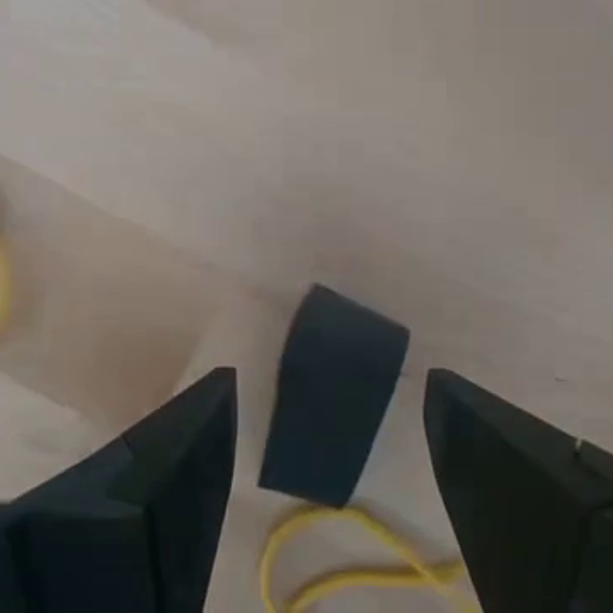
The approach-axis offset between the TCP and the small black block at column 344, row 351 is 0.019 m.
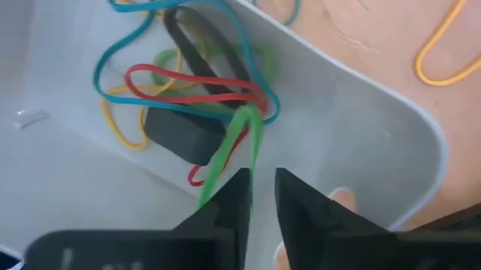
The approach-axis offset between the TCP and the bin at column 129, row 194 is 0.029 m.
